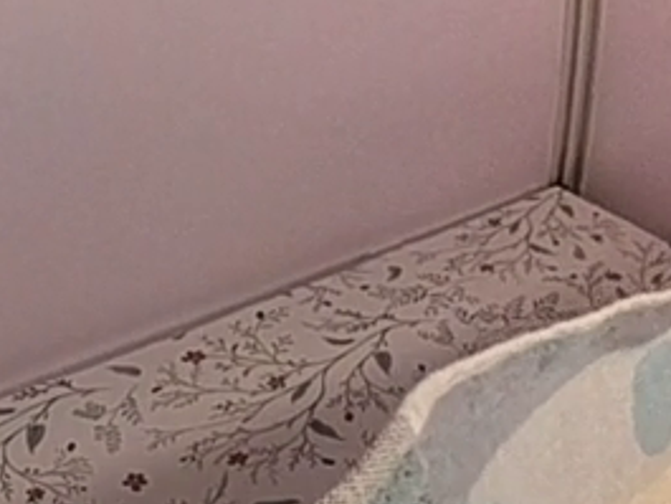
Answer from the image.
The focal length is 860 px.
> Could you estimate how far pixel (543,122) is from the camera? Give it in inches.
approx. 37.8 in
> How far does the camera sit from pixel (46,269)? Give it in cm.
approx. 64.8 cm
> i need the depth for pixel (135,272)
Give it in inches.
approx. 27.6 in
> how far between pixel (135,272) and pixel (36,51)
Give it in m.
approx. 0.210 m
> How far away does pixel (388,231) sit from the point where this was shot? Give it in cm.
approx. 87.0 cm
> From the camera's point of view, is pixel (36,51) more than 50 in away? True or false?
false
